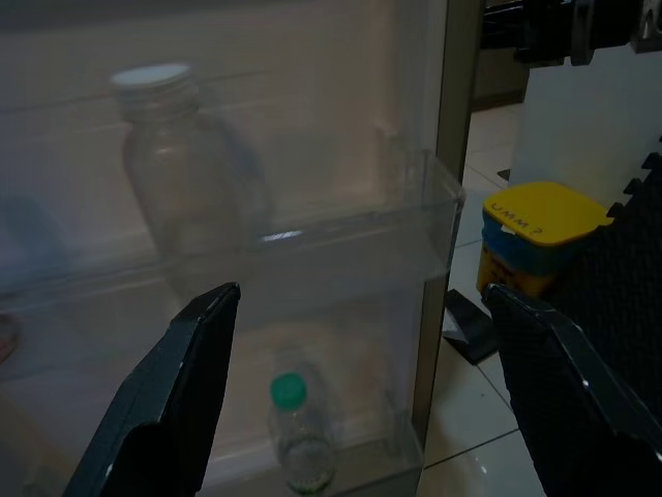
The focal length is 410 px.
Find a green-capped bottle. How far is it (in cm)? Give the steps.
Position in the image: (291, 435)
Opposite edges: (274, 441), (329, 426)
Span in the image = sqrt((329 - 274)^2 + (441 - 426)^2) = 57 px
Actual span ≈ 5.9 cm
Depth = focal length * actual span / span in the image = 410 * 5.9 / 57 = 42.4 cm
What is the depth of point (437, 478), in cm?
78.3
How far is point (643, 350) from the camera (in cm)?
74.9
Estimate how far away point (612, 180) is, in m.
0.90
